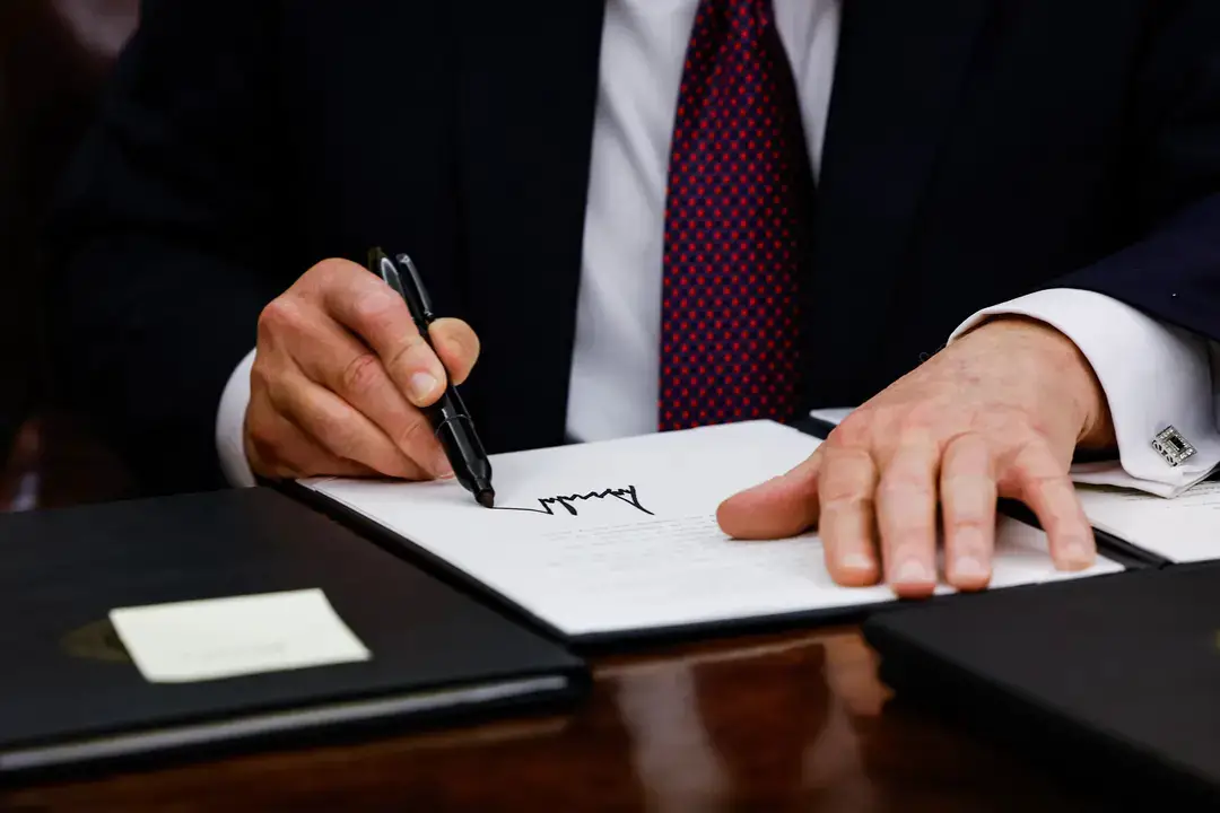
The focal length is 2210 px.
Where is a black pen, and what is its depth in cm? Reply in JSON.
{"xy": [452, 400], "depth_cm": 91.5}
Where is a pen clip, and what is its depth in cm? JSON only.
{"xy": [404, 287], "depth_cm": 95.6}
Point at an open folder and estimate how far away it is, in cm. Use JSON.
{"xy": [636, 536], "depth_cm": 81.0}
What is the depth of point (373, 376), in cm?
92.7
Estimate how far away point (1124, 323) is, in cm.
94.1
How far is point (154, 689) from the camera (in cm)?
66.2
